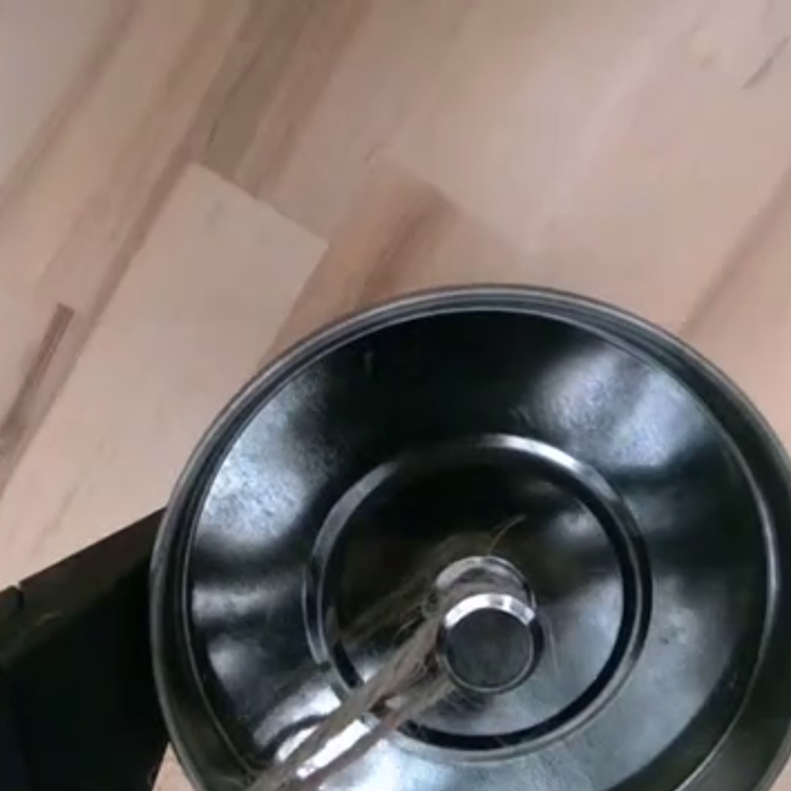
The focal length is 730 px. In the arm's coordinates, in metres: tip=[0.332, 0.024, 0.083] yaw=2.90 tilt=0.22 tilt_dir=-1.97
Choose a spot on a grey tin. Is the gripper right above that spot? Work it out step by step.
Grey tin: pixel (483, 566)
Where the gripper would land: (473, 535)
Gap right in the image ~ -0.002 m
Gap up in the image ~ 0.005 m (measured parallel to the ground, though from here the point appears below the landing spot)
Image right, in the arm's axes = (cos(yaw), sin(yaw)) = (cos(2.90), sin(2.90)) = (-0.971, 0.239)
Image up, in the arm's axes = (-sin(yaw), cos(yaw)) = (-0.239, -0.971)
Move = gap right * image right + gap up * image up = -0.002 * (-0.971, 0.239) + 0.005 * (-0.239, -0.971) = (0.001, -0.005) m
Target = tip + move = (0.332, 0.024) + (0.001, -0.005) = (0.333, 0.019) m
Distance to move = sqrt(0.001**2 + (-0.005)**2) = 0.005 m
Lined up (within 0.02 m)? 0.005 < 0.02, so yes
